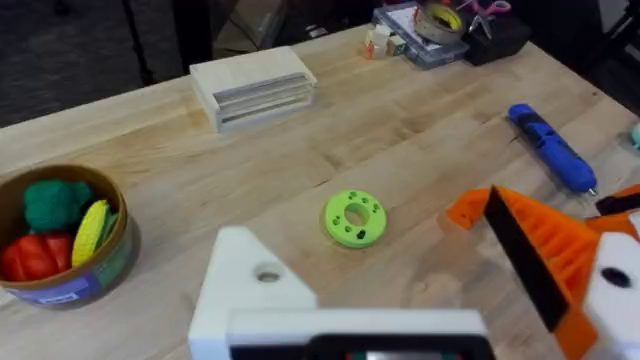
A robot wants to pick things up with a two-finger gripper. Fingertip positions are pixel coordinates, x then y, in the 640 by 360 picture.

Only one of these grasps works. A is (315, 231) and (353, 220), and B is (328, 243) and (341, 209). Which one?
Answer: A

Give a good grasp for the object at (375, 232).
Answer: [[354, 220], [355, 257]]

